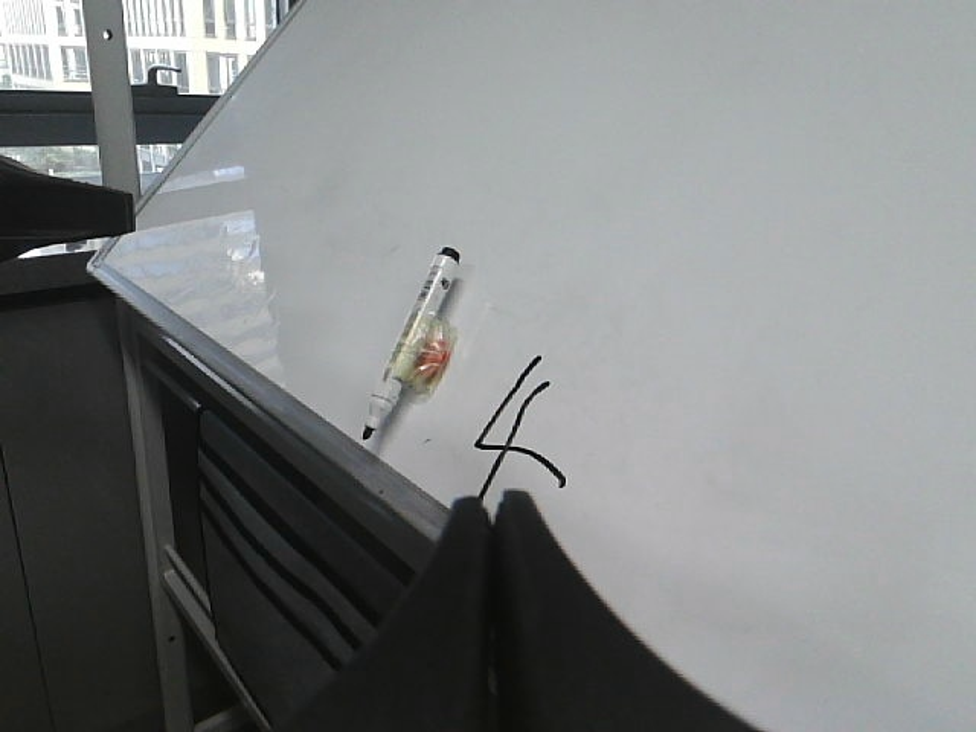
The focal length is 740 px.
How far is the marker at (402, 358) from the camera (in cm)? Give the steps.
Actual size ≈ 13.0 cm
Opposite edges: (366, 438), (453, 249)
Size in pixels = √((453 − 366)² + (438 − 249)²) = 208 px
Depth = focal length × actual size ÷ size in pixels = 740 × 13.0 ÷ 208 = 46.2 cm
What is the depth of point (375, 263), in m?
0.548
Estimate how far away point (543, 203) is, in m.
0.475
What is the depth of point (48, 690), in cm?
107.9
